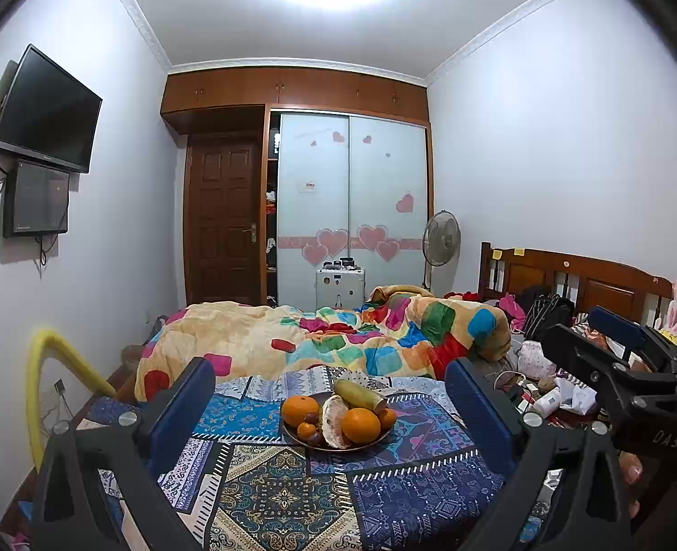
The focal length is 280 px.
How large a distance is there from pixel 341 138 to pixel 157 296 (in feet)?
7.196

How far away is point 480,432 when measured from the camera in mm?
79

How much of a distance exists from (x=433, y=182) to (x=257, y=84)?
6.198ft

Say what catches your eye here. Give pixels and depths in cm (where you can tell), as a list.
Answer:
- patterned blue cloth (285,491): 29.0 cm
- wooden headboard (575,278)
- yellow-green banana-like fruit (360,395): 44.1 cm
- yellow hose (33,381)
- colourful patchwork quilt (330,337): 102.4 cm
- dark round plate (378,440): 38.2 cm

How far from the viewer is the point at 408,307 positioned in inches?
43.88

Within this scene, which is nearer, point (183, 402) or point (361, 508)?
point (183, 402)

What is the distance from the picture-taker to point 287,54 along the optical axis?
190.7 cm

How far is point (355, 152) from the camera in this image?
7.590 ft

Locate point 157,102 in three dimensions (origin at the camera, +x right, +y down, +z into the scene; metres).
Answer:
(-1.594, -1.549, 1.730)

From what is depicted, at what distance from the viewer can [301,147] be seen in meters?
2.227

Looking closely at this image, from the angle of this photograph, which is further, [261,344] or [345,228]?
[345,228]

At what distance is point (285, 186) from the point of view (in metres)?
2.255

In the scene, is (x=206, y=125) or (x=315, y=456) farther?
(x=206, y=125)

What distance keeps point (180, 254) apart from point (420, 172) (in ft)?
8.524

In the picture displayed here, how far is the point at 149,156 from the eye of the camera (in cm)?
181.3

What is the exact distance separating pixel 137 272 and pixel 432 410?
7.157 ft

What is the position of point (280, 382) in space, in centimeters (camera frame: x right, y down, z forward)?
(-15.2, 28.0, 68.4)

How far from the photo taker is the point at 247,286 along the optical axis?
9.286 ft
